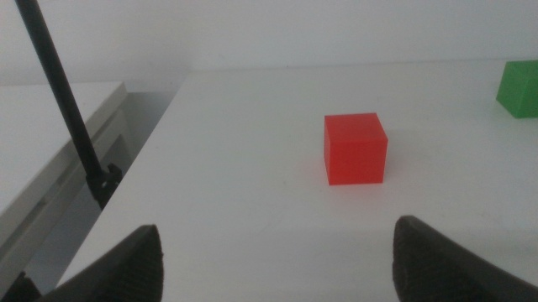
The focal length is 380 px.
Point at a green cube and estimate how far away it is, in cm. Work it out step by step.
Location: (519, 86)
Edges: (516, 61), (516, 117)
Size in pixels = 117 - 61 = 56 px
Actual size ≈ 6.9 cm
Depth = focal length * actual size / size in pixels = 380 * 6.9 / 56 = 46.8 cm
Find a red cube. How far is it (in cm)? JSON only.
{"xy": [356, 148], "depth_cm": 33.9}
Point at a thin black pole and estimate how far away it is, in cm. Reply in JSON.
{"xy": [62, 109], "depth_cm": 43.1}
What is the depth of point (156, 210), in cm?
36.2
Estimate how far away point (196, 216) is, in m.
0.349
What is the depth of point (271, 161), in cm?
41.5
